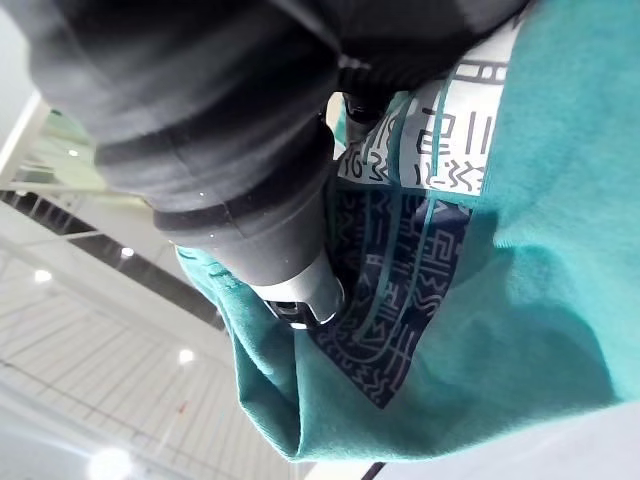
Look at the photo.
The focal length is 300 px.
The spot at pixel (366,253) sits 9.2 centimetres from the camera.
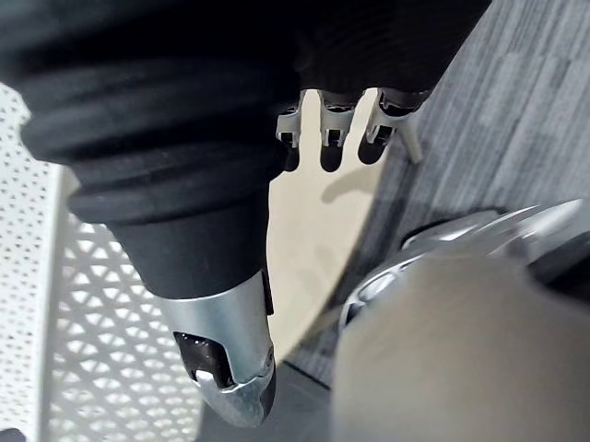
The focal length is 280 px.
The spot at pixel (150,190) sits 5.1 centimetres from the camera.
